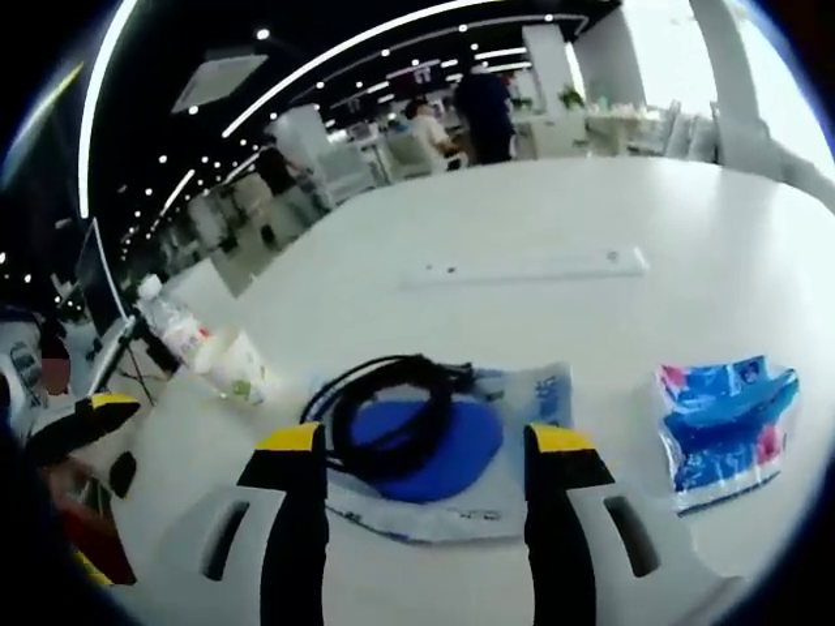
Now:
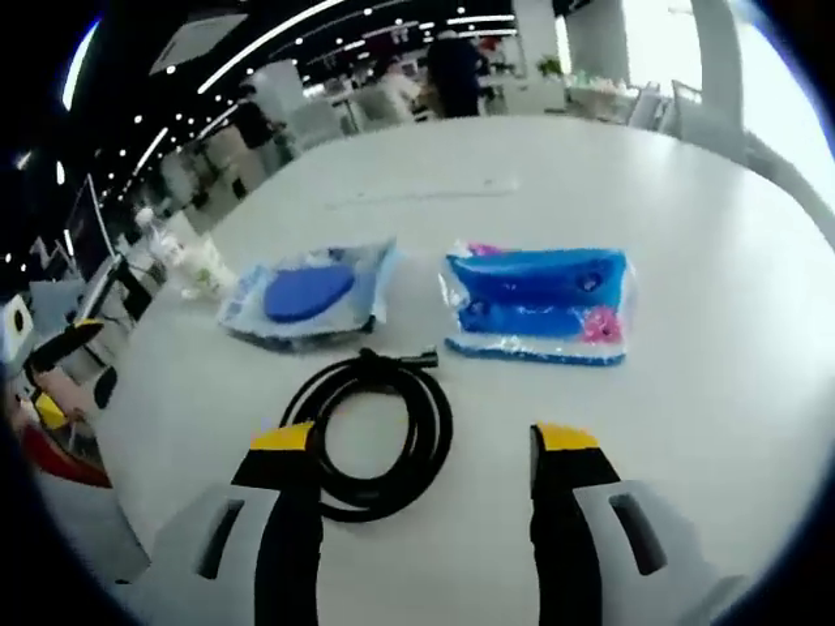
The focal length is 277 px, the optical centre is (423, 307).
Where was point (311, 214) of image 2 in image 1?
[379, 293]
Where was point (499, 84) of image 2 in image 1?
[523, 121]
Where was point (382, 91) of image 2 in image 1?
[411, 135]
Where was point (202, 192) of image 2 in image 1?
[231, 236]
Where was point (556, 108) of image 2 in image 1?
[580, 140]
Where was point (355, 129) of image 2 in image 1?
[385, 176]
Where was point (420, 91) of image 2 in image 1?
[448, 133]
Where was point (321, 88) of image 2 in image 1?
[344, 133]
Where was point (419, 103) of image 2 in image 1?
[449, 146]
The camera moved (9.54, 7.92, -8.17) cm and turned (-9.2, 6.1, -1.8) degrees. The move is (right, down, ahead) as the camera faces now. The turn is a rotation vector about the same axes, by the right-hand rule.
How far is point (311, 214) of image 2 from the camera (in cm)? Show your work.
Match in image 1: (379, 293)
Lens distortion: too large to triangulate
Depth ≈ 41.4 cm
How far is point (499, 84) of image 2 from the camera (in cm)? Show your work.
Match in image 1: (523, 121)
Lens distortion: too large to triangulate
Depth ≈ 200.9 cm
